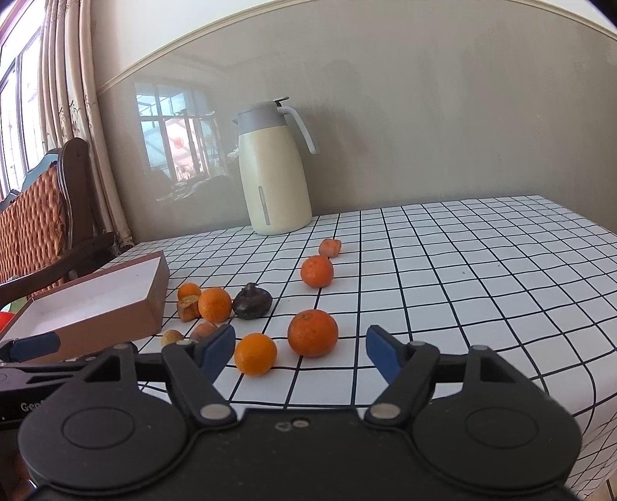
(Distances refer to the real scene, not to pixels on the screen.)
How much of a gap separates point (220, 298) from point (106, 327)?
15.1 cm

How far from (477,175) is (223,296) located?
1.998 feet

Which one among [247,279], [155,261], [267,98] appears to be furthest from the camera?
[267,98]

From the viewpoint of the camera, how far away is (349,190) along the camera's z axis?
25.43 inches

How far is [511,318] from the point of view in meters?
0.207

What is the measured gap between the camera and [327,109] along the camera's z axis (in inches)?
22.92

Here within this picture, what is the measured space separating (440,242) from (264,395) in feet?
1.077

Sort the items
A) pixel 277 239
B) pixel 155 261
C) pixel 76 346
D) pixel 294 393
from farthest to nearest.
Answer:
pixel 277 239, pixel 155 261, pixel 76 346, pixel 294 393

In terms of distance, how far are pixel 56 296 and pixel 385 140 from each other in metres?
0.769

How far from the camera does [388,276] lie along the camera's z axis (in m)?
0.336

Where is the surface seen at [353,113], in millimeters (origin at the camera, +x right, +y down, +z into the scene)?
(114, -331, 575)

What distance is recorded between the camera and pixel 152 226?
2.627 ft

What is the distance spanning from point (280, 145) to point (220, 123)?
0.235 m

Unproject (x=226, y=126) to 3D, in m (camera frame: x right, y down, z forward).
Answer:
(-0.187, -0.335, 0.642)

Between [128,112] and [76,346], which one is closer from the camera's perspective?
[76,346]

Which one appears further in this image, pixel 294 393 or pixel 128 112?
pixel 128 112

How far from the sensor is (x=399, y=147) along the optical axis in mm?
583

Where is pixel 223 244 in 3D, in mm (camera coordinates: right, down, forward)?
(-166, -37, 592)

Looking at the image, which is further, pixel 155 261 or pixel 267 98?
pixel 267 98

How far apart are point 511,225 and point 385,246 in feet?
0.777

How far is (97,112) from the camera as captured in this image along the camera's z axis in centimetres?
64.9

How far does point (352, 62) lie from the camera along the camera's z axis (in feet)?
1.724

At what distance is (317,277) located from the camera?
1.082 ft
